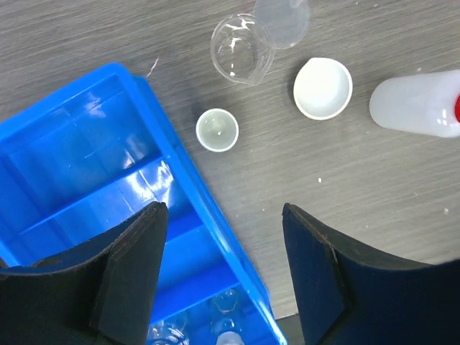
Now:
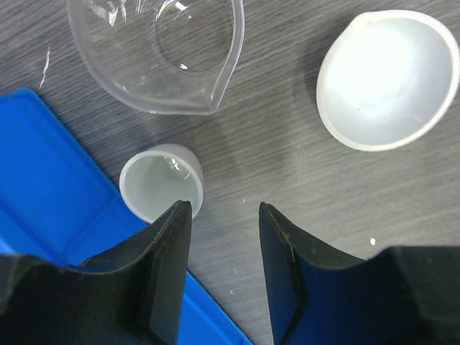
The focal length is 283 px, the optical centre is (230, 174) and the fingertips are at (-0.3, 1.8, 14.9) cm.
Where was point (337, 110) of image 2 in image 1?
[302, 101]
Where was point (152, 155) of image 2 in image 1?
[213, 114]
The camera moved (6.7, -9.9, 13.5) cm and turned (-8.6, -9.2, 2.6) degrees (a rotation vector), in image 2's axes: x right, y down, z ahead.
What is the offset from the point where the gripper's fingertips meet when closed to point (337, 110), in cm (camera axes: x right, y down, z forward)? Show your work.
In image 1: (302, 101)
Lens distortion: small
Without the rotation = (302, 101) rotated by (8.6, 9.2, -2.6) degrees = (354, 43)
Shift in y = 43 - 110 = -67 px
Pixels from centre = 43 - 174 = -131 px
Depth = (focal length * move down - pixels from centre * move ahead) / shift = (283 * (-9.9) - (-131) * 13.5) / (-67) = (-2801.7 - (-1768.5)) / (-67) = -1033.2 / (-67) = 15.4 cm
Right of the camera = (x - centre x) * depth / focal length = (337 - 230) * 15.4 / 283 = 5.8 cm
Down from the camera = (y - centre y) * depth / focal length = (110 - 174) * 15.4 / 283 = -3.5 cm
From the fingertips = (right, down, depth) - fingertips = (5.8, -3.5, 15.4) - (-0.3, 1.8, 14.9) = (6.1, -5.3, 0.5) cm
Between the fingers? no
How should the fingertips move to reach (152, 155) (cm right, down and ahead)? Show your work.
In image 1: (213, 114)
Lens distortion: small
Without the rotation = (213, 114) rotated by (8.6, 9.2, -2.6) degrees = (255, 67)
Shift in x = 255 - 152 = 103 px
Pixels from centre = 255 - 230 = 25 px
Depth = (focal length * move right - pixels from centre * move ahead) / shift = (283 * 6.7 - 25 * 13.5) / 103 = (1896.1 - 337.5) / 103 = 1558.6 / 103 = 15.1 cm
Right of the camera = (x - centre x) * depth / focal length = (152 - 230) * 15.1 / 283 = -4.2 cm
Down from the camera = (y - centre y) * depth / focal length = (155 - 174) * 15.1 / 283 = -1.0 cm
From the fingertips = (right, down, depth) - fingertips = (-4.2, -1.0, 15.1) - (-0.3, 1.8, 14.9) = (-3.9, -2.8, 0.2) cm
Between the fingers? no
